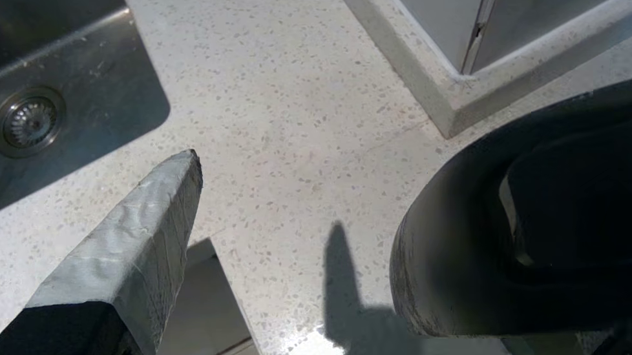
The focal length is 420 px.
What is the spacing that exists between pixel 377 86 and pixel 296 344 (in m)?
0.191

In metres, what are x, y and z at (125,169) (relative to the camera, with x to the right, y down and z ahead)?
(-0.144, -0.006, 0.319)

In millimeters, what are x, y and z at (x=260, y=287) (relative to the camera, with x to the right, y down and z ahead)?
(-36, 73, 275)

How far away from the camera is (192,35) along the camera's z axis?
355 millimetres

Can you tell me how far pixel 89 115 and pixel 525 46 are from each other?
0.575 m

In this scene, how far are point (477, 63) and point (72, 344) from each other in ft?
0.802

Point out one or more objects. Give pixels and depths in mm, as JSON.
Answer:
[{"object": "steel sink", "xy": [8, 107], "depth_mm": 635}]

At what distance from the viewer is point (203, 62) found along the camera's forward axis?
34.4 centimetres

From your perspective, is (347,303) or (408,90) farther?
(408,90)

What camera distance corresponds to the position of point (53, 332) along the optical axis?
78mm

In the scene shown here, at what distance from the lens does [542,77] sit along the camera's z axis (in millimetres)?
281

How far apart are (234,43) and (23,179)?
0.443m

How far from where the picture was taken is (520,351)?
0.230m

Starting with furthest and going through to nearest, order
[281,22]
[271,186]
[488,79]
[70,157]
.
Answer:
1. [70,157]
2. [281,22]
3. [271,186]
4. [488,79]

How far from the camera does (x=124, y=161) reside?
1.055ft

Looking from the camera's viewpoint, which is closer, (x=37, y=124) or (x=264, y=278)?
(x=264, y=278)

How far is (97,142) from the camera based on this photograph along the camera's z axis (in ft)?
1.947

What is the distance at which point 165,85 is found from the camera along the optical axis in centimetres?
34.2
